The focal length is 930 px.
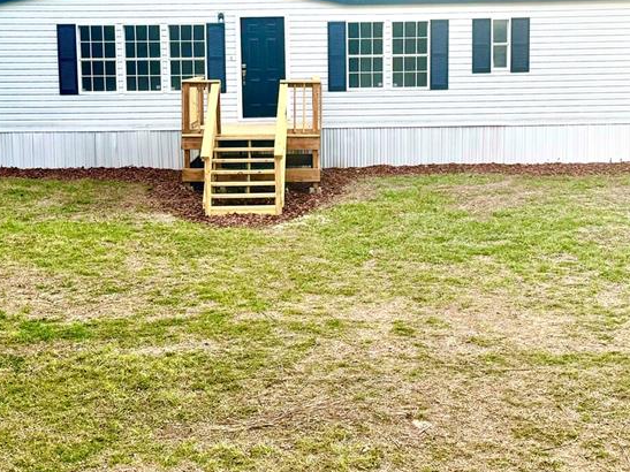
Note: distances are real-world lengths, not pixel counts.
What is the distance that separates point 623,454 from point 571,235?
18.4 feet

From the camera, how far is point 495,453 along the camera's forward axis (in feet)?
17.6

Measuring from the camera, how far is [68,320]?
7706 mm

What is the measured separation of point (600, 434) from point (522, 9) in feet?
35.9

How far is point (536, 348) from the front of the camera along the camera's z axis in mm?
7036

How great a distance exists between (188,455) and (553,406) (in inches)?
90.9

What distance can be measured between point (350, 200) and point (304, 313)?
5.10 m

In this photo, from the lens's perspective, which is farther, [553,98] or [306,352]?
[553,98]

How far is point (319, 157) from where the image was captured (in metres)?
13.5

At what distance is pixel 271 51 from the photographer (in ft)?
49.8

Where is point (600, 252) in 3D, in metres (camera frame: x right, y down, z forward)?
(3.00, 0.17, 9.87)

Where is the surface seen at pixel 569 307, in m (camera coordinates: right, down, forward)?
(2.16, 0.60, 8.00)

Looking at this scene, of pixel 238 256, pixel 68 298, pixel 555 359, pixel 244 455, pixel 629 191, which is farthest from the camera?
pixel 629 191

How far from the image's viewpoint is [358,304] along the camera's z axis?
8144 millimetres

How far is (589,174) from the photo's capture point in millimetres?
14860

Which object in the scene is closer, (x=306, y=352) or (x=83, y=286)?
(x=306, y=352)

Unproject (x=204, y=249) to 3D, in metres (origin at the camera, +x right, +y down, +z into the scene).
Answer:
(-1.21, 0.14, 10.23)

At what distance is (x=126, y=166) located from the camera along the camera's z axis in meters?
15.5

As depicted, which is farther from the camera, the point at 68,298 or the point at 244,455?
the point at 68,298

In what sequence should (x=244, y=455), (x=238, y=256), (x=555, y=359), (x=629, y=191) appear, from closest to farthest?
1. (x=244, y=455)
2. (x=555, y=359)
3. (x=238, y=256)
4. (x=629, y=191)

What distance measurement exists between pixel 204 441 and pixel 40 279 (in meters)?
4.08

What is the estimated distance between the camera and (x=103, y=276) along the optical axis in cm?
907

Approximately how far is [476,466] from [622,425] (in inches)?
42.8
